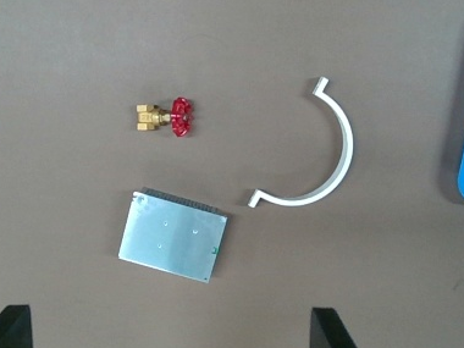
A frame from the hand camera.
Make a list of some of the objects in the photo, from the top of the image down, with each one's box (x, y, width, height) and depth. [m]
- white curved handle: [248, 77, 106, 131]; 0.639 m
- silver metal box: [118, 188, 110, 94]; 0.645 m

